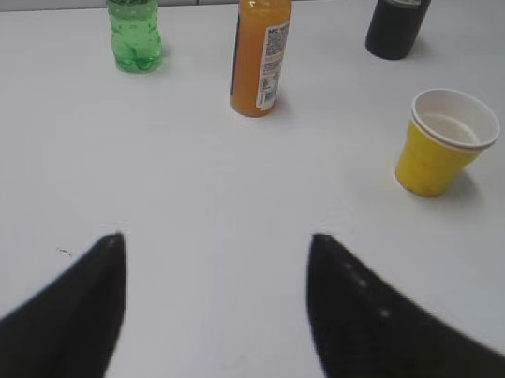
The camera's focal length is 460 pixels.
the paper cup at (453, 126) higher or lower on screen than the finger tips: Higher.
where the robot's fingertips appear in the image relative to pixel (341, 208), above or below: Below.
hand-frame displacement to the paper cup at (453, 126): 8.7 in right, 2.4 in down, 12.0 in forward.
